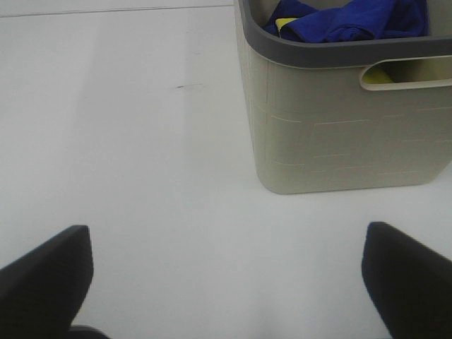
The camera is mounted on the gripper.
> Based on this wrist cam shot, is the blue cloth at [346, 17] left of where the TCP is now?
No.
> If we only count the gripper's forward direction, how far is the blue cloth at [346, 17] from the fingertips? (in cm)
Estimated 34.3 centimeters.
